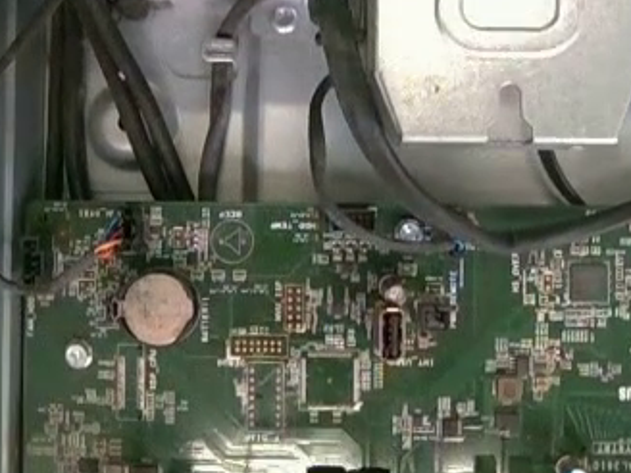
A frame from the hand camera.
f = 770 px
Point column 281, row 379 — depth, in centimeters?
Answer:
22.0
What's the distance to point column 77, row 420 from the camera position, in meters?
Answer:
0.220
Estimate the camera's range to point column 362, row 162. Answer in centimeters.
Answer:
23.1
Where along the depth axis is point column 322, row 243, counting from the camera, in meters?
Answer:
0.219
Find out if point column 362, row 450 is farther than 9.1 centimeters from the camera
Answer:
yes
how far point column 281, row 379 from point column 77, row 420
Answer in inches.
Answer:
2.4
